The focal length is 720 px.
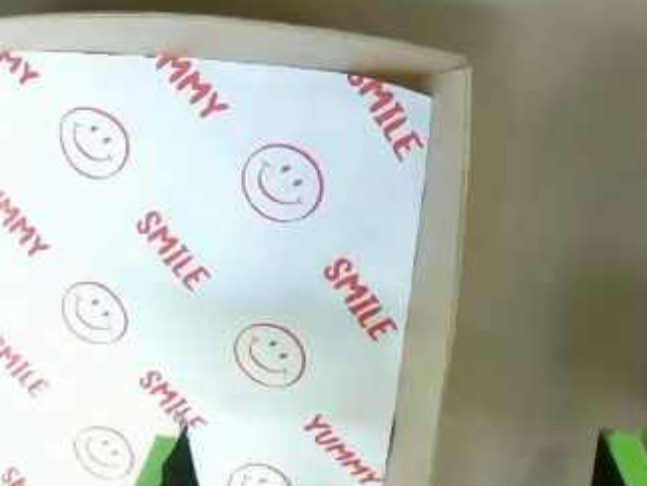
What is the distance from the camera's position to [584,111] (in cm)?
13.5

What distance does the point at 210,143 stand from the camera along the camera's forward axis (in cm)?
15.1

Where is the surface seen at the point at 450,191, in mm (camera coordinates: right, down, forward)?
(24, -10, 135)

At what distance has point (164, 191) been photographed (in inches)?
6.22

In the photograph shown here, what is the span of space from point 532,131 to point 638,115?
22 millimetres

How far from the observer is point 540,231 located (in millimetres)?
146

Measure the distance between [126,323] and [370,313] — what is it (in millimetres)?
61

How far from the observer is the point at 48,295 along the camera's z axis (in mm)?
177

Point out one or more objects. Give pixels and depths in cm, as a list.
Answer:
- empty paper-lined box (430,257): 14.5 cm

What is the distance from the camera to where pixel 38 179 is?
16.3 centimetres

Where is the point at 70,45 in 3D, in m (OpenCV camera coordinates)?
(-0.053, -0.041, 0.141)

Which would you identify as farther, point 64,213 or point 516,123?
point 64,213

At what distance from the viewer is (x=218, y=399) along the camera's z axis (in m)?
0.178

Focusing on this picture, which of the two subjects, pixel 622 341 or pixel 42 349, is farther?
pixel 42 349

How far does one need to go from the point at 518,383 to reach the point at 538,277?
28 millimetres

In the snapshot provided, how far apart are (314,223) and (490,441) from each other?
70mm

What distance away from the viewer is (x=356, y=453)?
176 millimetres

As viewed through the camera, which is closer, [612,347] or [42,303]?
[612,347]
